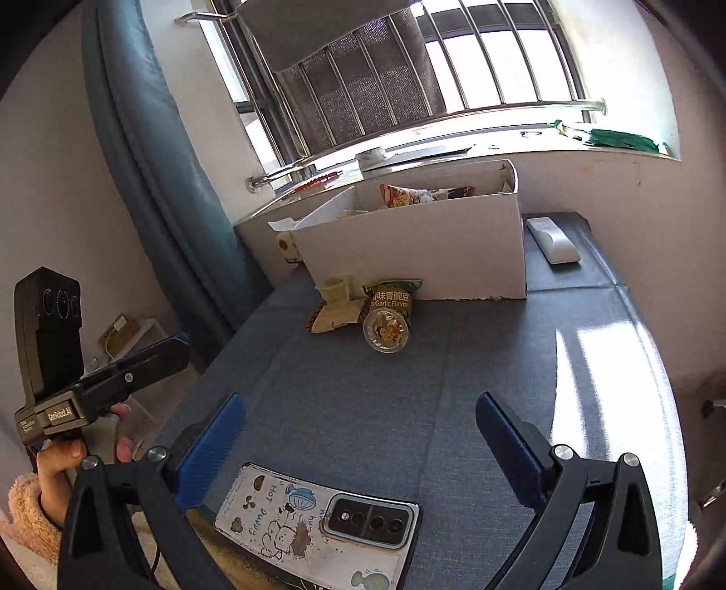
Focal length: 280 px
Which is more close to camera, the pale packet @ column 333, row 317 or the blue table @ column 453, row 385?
the blue table
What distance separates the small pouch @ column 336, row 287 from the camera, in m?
0.341 metres
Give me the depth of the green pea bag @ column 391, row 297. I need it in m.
0.310 metres
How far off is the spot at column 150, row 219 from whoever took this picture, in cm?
60.2 centimetres
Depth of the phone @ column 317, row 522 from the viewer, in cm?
15.5 centimetres
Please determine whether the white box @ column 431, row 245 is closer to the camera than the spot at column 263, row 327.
yes
